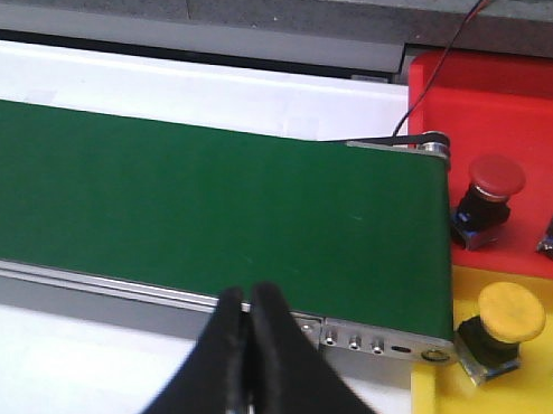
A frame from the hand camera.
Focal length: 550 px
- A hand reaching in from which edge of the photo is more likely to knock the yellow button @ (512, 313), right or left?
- right
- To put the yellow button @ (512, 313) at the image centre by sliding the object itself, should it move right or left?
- left
